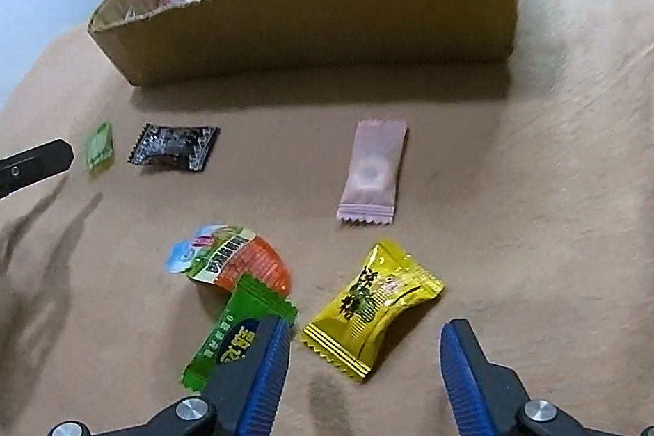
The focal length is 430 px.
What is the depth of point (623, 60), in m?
0.172
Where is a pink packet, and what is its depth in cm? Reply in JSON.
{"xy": [374, 181], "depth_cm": 17.2}
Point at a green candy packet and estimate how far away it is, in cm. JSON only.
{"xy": [101, 144], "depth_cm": 24.4}
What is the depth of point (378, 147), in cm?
18.0
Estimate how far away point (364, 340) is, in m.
0.135
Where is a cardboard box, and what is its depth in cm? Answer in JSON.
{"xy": [330, 17], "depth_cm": 18.0}
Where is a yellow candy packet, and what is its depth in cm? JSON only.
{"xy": [372, 309], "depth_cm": 13.7}
